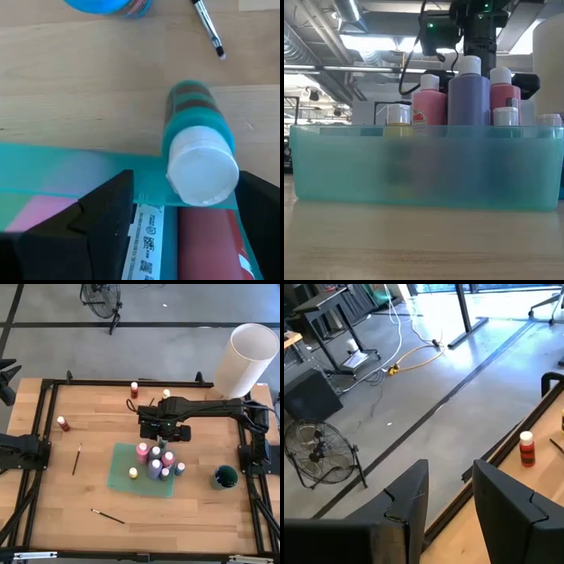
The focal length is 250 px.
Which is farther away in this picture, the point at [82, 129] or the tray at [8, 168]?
The point at [82, 129]
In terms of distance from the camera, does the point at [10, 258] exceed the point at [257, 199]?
Nope
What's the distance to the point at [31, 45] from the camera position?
18.0 centimetres
